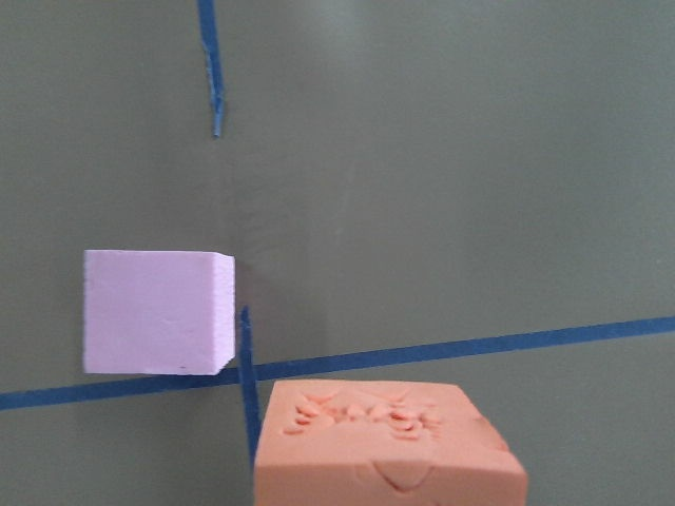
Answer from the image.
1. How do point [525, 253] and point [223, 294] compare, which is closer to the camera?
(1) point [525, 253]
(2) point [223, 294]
2
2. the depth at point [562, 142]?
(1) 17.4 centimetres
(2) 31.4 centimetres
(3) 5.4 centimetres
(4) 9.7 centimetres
2
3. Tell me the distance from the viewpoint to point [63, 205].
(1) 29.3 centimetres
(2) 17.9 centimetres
1
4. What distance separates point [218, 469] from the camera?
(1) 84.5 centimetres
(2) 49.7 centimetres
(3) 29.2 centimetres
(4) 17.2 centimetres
3
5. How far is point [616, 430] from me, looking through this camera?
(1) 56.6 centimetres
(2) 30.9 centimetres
2
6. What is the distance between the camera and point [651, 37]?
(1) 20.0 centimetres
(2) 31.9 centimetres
2
